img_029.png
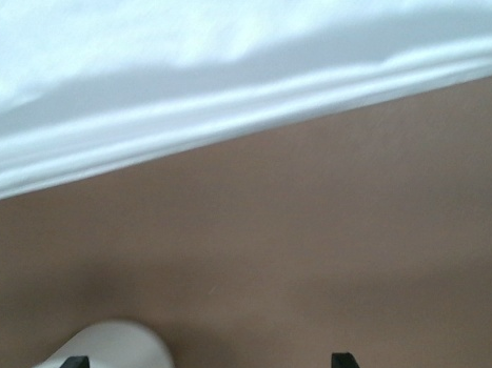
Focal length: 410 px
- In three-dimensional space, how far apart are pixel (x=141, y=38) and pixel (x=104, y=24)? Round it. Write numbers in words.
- One inch.
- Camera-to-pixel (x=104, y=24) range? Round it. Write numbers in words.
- Twelve inches.
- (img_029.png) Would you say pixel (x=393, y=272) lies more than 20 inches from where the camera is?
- No.
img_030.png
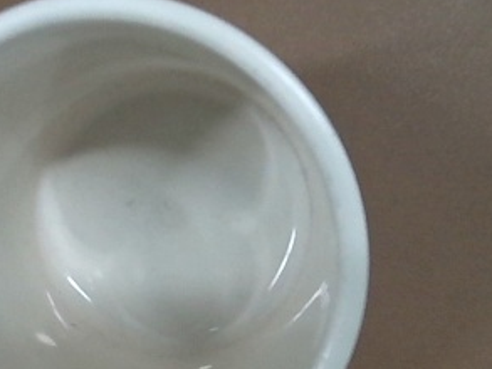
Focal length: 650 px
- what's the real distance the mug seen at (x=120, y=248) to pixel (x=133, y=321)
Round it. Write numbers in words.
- One inch.
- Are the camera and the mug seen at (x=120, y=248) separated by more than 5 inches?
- Yes.
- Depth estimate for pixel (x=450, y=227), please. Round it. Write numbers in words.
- Eight inches.
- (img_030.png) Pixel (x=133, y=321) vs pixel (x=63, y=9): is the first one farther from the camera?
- Yes.
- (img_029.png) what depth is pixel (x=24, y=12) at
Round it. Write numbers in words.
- Twelve inches.
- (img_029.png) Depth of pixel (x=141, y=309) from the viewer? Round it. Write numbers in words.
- Twelve inches.
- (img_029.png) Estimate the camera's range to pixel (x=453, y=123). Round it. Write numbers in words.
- Twelve inches.
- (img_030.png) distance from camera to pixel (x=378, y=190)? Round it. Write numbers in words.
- Eight inches.
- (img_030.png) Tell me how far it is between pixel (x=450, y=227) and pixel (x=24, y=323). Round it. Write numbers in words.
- Five inches.
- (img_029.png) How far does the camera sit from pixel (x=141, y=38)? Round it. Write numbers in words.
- Twelve inches.
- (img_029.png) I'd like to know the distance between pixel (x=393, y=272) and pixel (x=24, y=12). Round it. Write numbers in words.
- Thirteen inches.
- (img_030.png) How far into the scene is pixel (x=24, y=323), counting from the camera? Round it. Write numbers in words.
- Seven inches.
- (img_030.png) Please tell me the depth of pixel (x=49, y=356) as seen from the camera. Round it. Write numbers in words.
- Seven inches.
